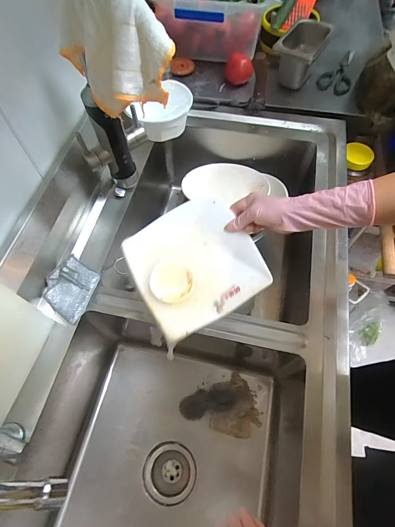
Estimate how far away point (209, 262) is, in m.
0.497
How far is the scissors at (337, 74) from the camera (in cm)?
87.1
